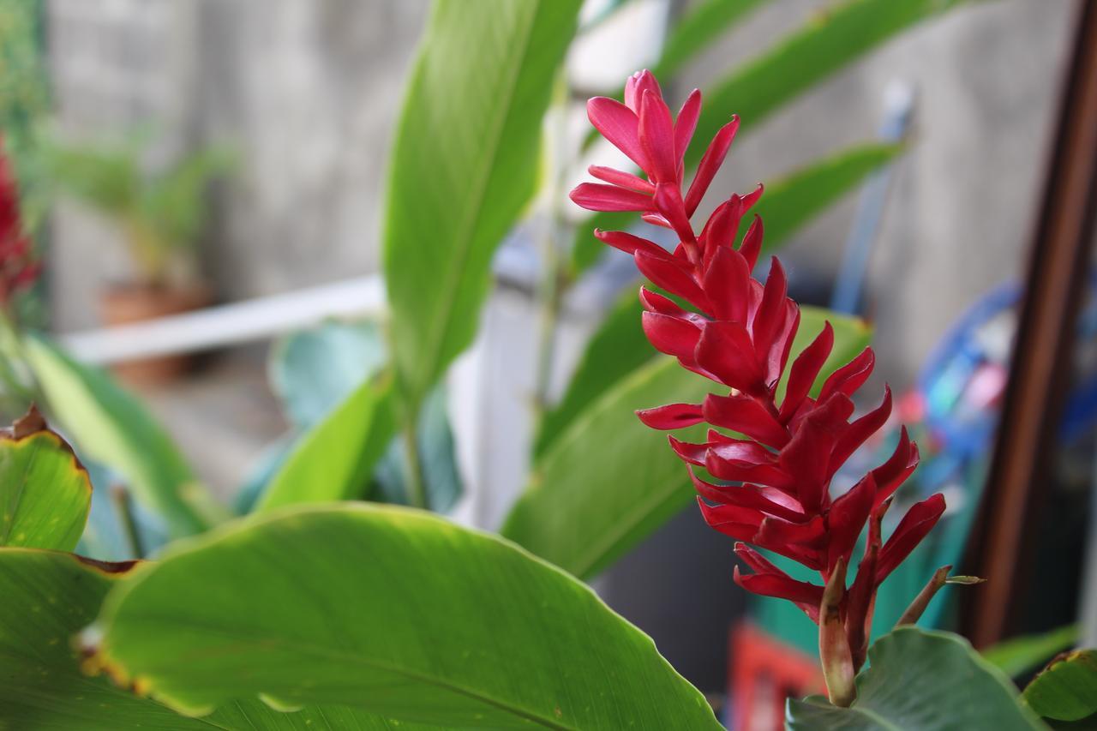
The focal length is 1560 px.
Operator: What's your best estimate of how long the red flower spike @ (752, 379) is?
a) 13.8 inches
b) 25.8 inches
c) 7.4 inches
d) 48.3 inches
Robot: c
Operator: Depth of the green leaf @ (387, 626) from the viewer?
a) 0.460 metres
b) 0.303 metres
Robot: a
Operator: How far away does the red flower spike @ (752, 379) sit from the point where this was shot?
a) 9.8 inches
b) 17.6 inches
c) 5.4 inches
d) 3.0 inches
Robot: b
